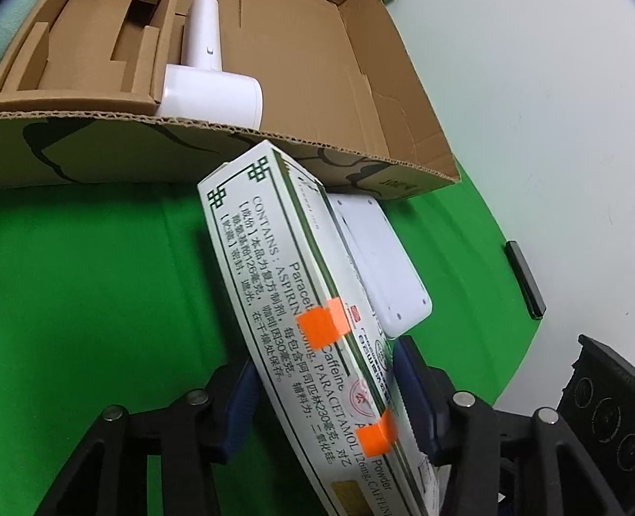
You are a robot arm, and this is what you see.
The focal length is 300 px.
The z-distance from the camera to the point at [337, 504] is 9 cm.
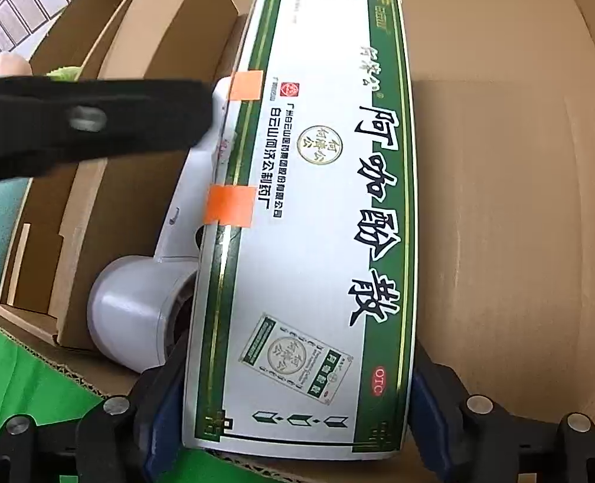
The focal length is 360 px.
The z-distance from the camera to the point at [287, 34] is 12 cm.
